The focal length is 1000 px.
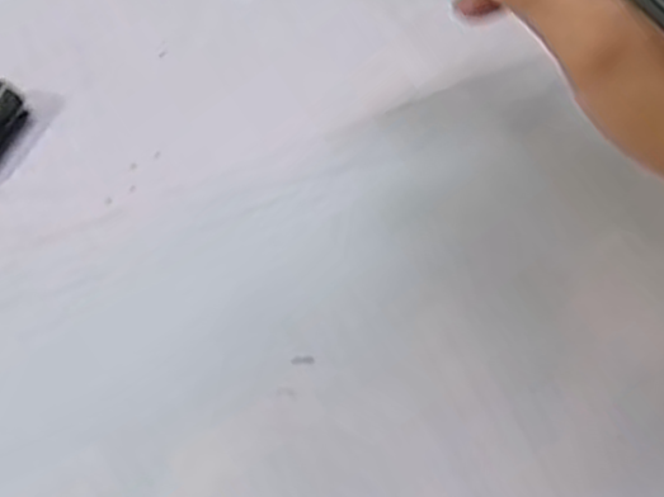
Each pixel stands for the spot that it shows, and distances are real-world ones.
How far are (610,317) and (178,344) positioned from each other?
0.132 metres

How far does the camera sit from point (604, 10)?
0.237 metres

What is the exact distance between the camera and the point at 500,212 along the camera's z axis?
1.044ft

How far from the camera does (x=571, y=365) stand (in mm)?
301

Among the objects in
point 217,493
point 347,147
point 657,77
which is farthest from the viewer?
point 347,147

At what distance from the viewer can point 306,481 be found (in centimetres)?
28.9

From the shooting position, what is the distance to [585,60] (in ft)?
0.794

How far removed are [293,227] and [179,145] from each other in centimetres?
4.9

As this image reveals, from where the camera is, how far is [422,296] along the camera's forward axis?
0.307 meters

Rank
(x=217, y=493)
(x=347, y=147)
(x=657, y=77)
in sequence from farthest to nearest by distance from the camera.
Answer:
(x=347, y=147)
(x=217, y=493)
(x=657, y=77)

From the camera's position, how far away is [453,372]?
0.300 metres

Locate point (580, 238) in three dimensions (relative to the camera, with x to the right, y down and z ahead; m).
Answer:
(0.078, -0.003, 0.314)

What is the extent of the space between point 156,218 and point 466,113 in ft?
0.354

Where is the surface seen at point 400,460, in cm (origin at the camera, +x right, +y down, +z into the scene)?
(2.0, 6.2, 29.0)

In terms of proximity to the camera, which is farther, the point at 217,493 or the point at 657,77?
the point at 217,493

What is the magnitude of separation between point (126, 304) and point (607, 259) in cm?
15.0

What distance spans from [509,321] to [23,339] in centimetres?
14.9

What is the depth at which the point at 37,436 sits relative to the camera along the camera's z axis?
0.294 m

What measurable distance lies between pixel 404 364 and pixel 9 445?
119 mm

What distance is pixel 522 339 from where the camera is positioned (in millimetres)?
303

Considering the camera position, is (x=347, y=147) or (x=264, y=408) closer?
(x=264, y=408)

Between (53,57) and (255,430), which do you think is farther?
(53,57)

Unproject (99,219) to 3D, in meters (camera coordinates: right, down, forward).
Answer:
(-0.075, -0.009, 0.323)
